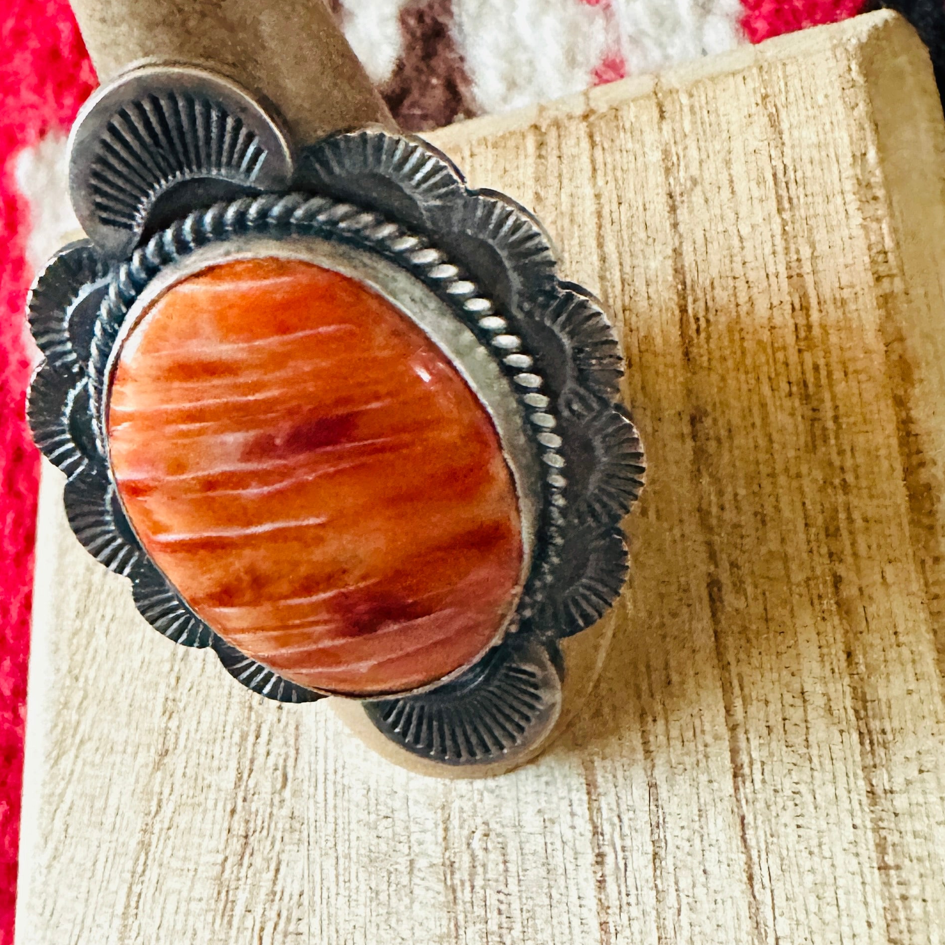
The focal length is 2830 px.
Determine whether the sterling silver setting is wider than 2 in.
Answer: Nope.
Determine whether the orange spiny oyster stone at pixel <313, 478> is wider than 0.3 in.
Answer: Yep.
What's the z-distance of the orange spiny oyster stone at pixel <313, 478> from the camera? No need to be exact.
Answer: 6 in.
